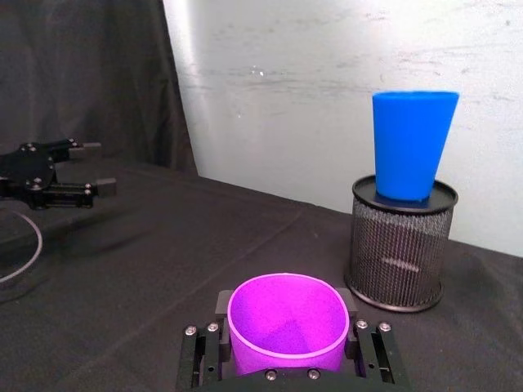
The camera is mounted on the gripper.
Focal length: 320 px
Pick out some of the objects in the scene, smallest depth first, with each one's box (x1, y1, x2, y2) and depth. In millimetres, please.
blue cup: [373, 91, 459, 201]; 235 mm
black mesh container: [345, 176, 458, 312]; 264 mm

